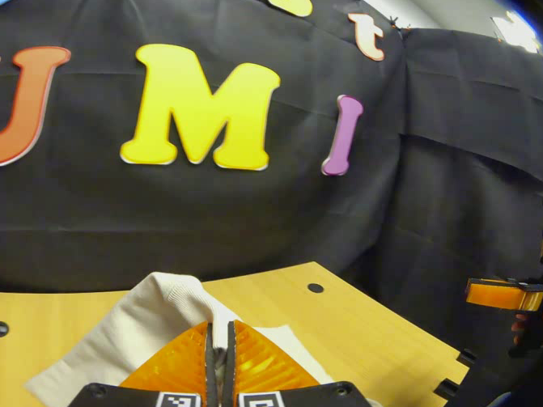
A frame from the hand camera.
Depth-wise, of the surface at (x=351, y=48) and the surface at (x=59, y=71), the nearer is the surface at (x=59, y=71).
From the lens, the surface at (x=320, y=356) is about 43.4 centimetres away.
Between the surface at (x=353, y=392) and the surface at (x=139, y=41), the lens is nearest to the surface at (x=353, y=392).
Between the surface at (x=394, y=354) and the surface at (x=132, y=38), the object deeper in the scene is the surface at (x=394, y=354).
The straight-line distance between the surface at (x=320, y=356) and the surface at (x=351, y=48) is 103.6 centimetres.
The segment joining the surface at (x=132, y=38) and the surface at (x=394, y=354) has a length of 98.8 centimetres.
Measured in 3D, the distance from the surface at (x=139, y=41) to the surface at (x=59, y=71) is 18.5 centimetres.
